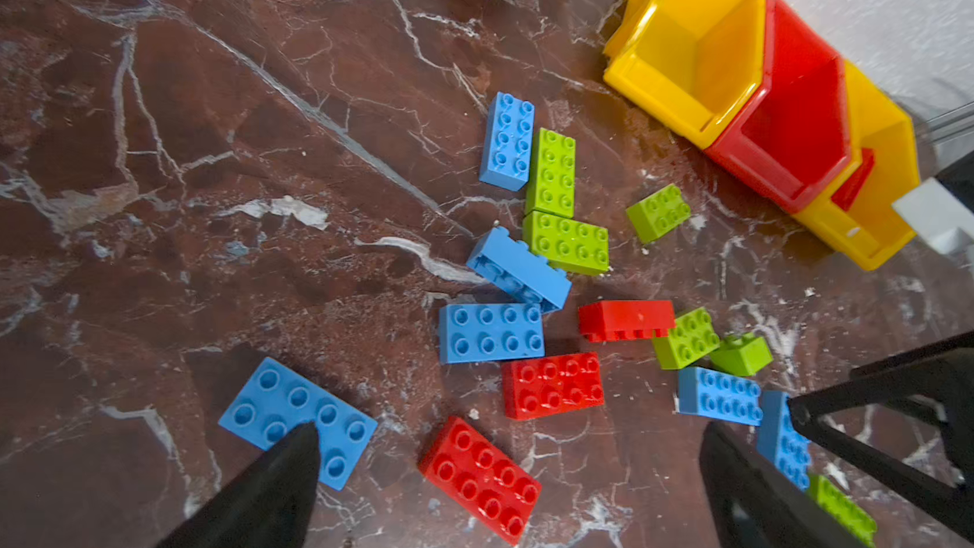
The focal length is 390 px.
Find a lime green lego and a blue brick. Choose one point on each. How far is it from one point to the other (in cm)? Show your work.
Lime green lego: at (570, 243), depth ≈ 28.6 cm
Blue brick: at (279, 401), depth ≈ 18.9 cm
Difference across the image ≈ 16.9 cm
Depth difference = 28.6 − 18.9 = 9.7 cm
Straight-line distance = √(difference across the image² + depth difference²) = √(16.9² + 9.7²) = 19.5 cm
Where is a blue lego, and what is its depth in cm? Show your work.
Position in the image: (505, 170)
Edges: (502, 187), (514, 97)
Apparent span = √((514 − 502)² + (187 − 97)²) = 91 px
Actual span ≈ 6.8 cm
Distance = focal length × actual span ÷ apparent span = 390 × 6.8 ÷ 91 = 29.1 cm
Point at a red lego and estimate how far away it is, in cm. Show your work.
Position in the image: (466, 466)
Edges: (434, 441), (528, 517)
Apparent span = √((528 − 434)² + (517 − 441)²) = 121 px
Actual span ≈ 6.8 cm
Distance = focal length × actual span ÷ apparent span = 390 × 6.8 ÷ 121 = 21.9 cm
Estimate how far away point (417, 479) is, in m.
0.221
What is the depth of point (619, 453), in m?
0.275
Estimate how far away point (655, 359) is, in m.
0.311
